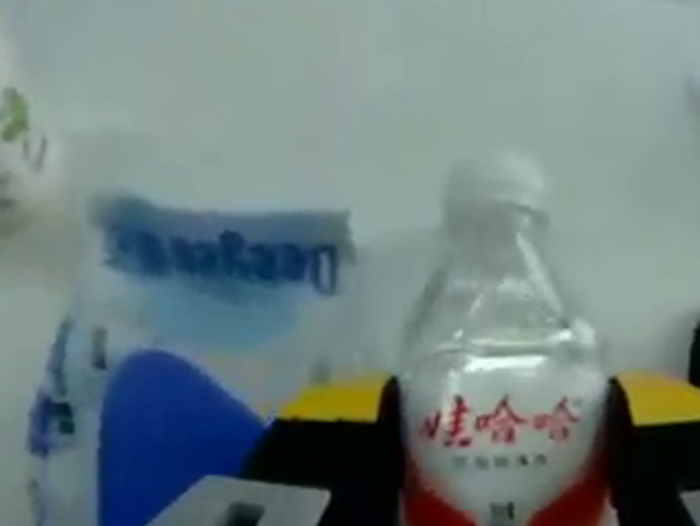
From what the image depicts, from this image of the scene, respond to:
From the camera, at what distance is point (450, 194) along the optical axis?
17.1 centimetres

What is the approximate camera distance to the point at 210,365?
143 mm

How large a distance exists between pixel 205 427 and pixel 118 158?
4.60 inches

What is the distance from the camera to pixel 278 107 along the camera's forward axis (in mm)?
190

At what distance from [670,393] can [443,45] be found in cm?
18.0

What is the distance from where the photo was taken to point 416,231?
0.167 metres

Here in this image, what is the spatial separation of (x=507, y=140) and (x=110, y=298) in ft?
0.543

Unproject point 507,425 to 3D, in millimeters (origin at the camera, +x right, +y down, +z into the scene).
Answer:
(29, 33, 86)

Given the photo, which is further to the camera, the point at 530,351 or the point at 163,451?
the point at 163,451

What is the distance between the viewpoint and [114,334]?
0.486 ft

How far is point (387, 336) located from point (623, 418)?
84 mm

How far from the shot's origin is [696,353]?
13.3cm

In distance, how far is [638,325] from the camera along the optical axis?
0.147 meters

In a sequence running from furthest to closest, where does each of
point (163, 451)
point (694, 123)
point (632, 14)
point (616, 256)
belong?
point (632, 14)
point (694, 123)
point (616, 256)
point (163, 451)

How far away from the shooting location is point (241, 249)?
14.4 centimetres

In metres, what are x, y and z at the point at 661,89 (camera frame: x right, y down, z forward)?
(0.153, -0.085, 0.186)

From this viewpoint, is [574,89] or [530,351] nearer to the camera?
[530,351]

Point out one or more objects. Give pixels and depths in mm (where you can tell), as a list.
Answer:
- clear water bottle (496, 433)
- tissue pack (190, 325): 148 mm
